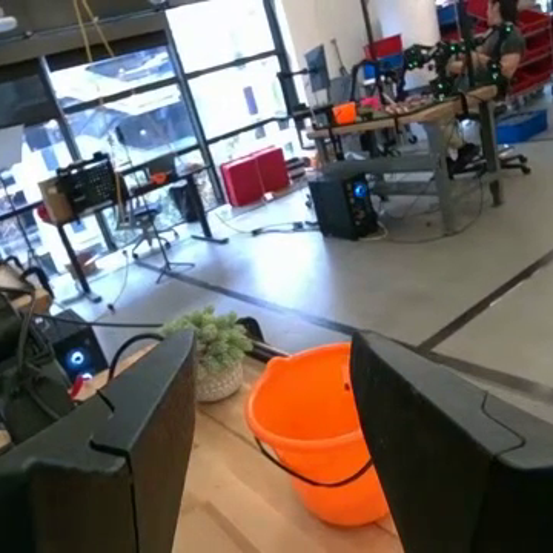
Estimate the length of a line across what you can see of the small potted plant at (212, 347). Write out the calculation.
Real size ≈ 13.8 cm
Edges: (193, 311), (235, 390)
Size in the image = sqrt((235 - 193)^2 + (390 - 311)^2) = 89 px
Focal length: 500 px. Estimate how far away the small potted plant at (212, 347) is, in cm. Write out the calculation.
Distance = focal length * real size / size in the image = 500 * 13.8 / 89 = 77.5 cm
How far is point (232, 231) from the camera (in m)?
5.23
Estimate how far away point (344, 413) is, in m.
0.57
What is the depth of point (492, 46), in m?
3.58
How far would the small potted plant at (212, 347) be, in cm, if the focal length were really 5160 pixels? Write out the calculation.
Distance = focal length * real size / size in the image = 5160 * 13.8 / 89 = 800.1 cm
